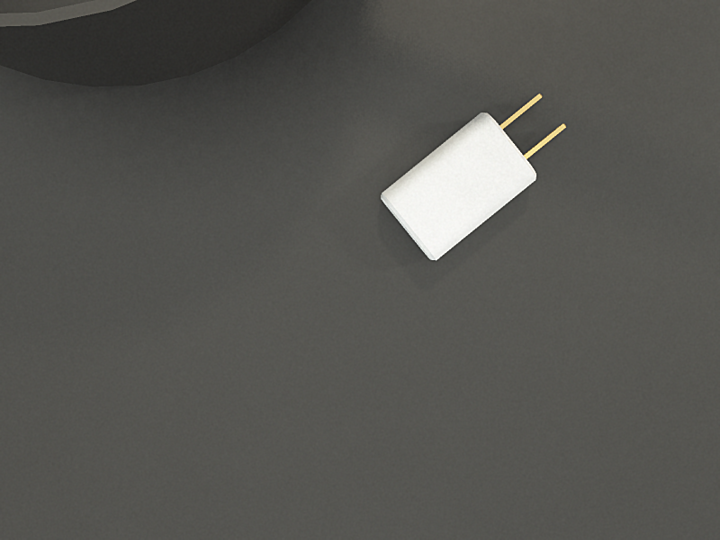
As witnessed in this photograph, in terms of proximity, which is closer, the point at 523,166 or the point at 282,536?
the point at 523,166

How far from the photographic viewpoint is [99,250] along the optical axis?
357 millimetres

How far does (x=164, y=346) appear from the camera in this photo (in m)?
0.358

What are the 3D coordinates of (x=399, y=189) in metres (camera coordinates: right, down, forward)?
(0.013, -0.026, 0.339)

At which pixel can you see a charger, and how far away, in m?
[462,184], 0.338 m

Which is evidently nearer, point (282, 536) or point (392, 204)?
point (392, 204)

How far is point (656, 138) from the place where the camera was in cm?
35.6

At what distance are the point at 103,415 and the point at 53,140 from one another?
0.315 ft

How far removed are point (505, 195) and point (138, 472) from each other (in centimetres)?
15.7

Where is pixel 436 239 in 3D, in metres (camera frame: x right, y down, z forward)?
(0.025, -0.010, 0.338)

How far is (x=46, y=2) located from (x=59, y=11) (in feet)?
0.394

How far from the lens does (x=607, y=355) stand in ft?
1.174

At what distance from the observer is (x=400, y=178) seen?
343 mm

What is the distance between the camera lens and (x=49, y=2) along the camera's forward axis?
1.149 ft

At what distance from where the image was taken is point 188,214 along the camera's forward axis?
356 mm

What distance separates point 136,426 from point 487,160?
0.150m

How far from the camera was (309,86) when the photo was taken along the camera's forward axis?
0.355 m
